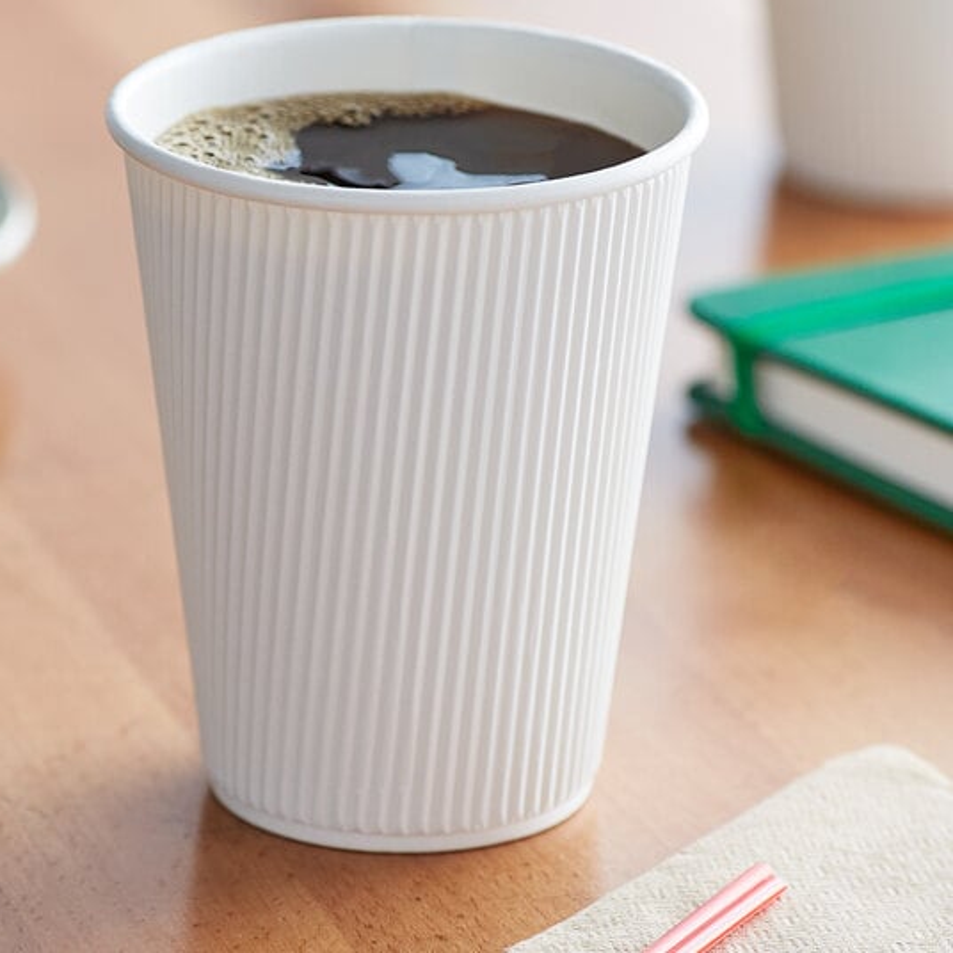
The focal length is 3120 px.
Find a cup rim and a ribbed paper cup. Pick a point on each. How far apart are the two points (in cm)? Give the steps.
Cup rim: pixel (409, 198), depth ~ 45.1 cm
Ribbed paper cup: pixel (408, 431), depth ~ 47.2 cm
Difference in the image plane ~ 3.4 cm
Depth difference = 47.2 - 45.1 = 2.1 cm
Distance = sqrt(difference in the image plane**2 + depth difference**2) = sqrt(3.4**2 + 2.1**2) = 4.0 cm
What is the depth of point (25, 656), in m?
0.571
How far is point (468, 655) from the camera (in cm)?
49.3
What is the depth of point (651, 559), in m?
0.606
